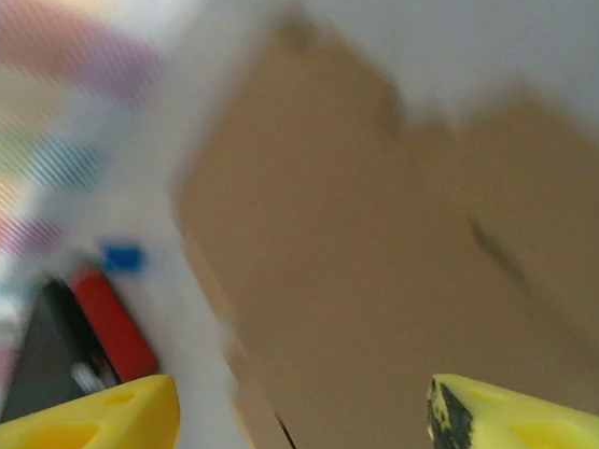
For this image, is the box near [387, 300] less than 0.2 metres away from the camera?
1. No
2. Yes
1
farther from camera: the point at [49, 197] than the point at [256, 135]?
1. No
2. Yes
2
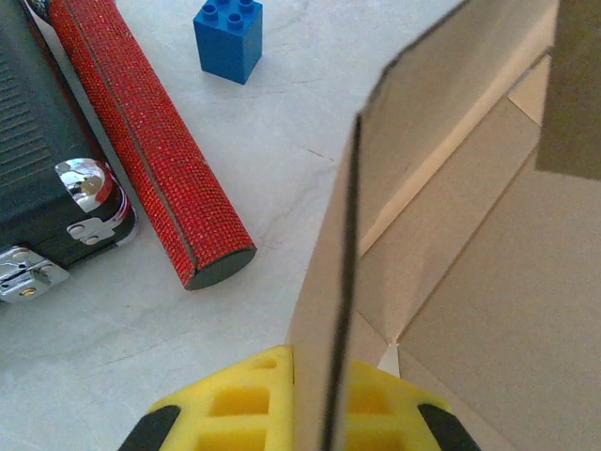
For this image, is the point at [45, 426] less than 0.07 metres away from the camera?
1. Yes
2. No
2
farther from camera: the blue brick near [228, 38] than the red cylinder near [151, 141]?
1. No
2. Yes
2
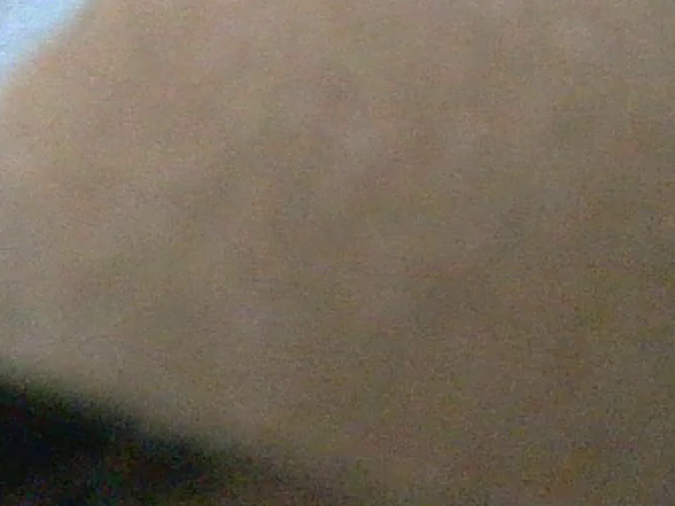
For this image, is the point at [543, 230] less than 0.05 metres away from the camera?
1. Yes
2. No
2
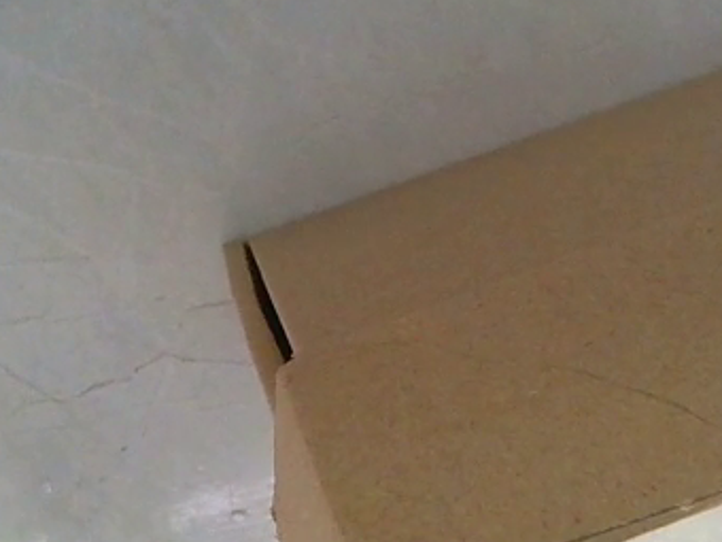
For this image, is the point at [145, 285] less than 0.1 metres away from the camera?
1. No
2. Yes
1
